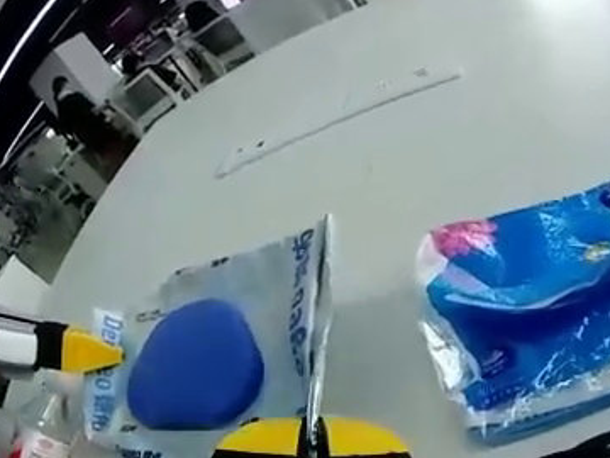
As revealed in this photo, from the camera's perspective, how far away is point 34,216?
12.907 ft

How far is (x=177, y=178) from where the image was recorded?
504 mm

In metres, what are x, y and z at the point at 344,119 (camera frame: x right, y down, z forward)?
(0.041, -0.114, 0.358)

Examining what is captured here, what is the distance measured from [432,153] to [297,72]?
15.64 inches

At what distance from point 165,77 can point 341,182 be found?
2.831 metres

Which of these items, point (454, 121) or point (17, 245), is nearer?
point (454, 121)

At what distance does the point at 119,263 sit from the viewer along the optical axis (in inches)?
16.50

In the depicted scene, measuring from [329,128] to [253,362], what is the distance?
268mm

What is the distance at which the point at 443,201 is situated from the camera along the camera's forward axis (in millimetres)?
213

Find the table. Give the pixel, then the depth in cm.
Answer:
[563,85], 22.5 cm

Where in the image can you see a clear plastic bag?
[194,365]

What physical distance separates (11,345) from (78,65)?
552.1cm

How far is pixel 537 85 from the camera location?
0.790ft

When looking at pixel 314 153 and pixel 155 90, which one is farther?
pixel 155 90

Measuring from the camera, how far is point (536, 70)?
25.7 centimetres

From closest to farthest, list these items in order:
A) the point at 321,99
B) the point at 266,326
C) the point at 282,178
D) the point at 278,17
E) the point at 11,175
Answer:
the point at 266,326
the point at 282,178
the point at 321,99
the point at 278,17
the point at 11,175

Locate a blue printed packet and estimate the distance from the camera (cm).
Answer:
(571, 306), 11.1 cm

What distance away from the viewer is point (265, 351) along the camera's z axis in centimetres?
15.4

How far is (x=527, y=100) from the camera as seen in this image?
23.5 centimetres

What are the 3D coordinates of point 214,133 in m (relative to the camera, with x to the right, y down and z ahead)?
(-0.147, -0.158, 0.557)
